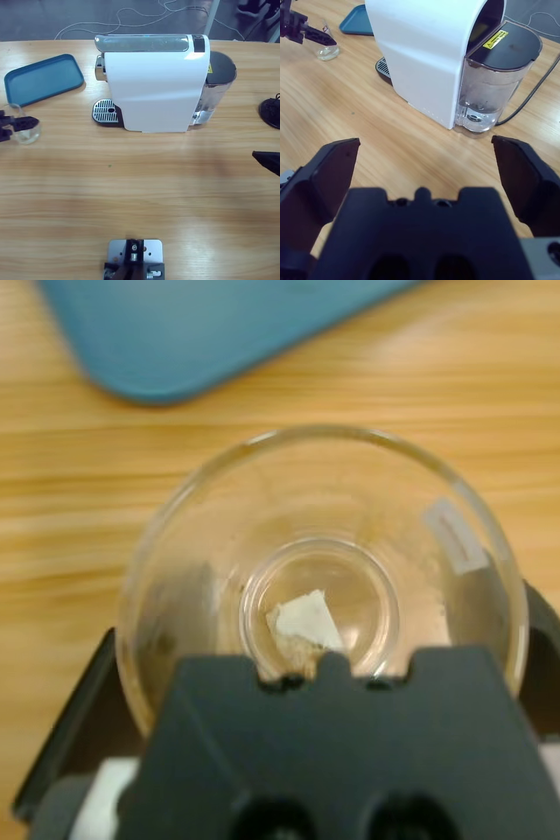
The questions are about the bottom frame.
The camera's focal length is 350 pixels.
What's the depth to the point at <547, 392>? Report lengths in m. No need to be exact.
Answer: 0.16
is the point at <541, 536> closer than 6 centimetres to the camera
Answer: no
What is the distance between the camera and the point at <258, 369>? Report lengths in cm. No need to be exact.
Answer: 16
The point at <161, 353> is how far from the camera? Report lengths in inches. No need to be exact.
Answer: 6
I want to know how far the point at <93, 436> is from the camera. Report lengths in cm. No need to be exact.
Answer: 16
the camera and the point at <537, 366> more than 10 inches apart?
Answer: no
